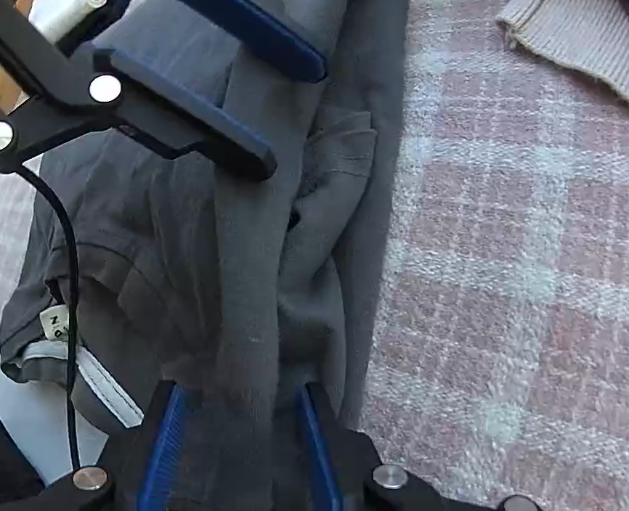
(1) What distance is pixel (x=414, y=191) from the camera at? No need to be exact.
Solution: 17 centimetres
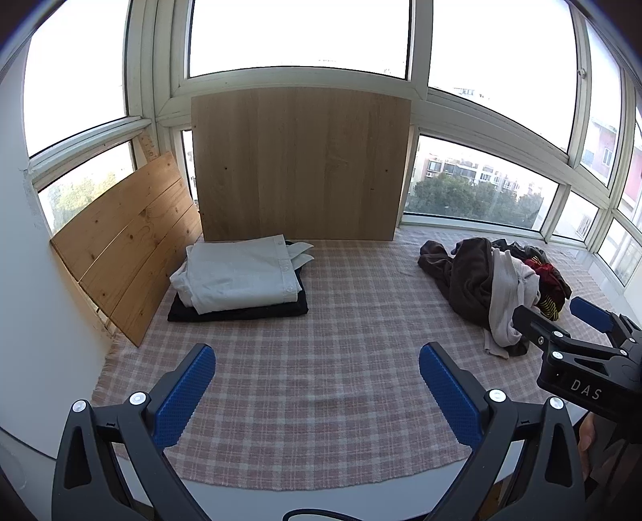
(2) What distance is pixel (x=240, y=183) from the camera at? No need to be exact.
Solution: 57 centimetres
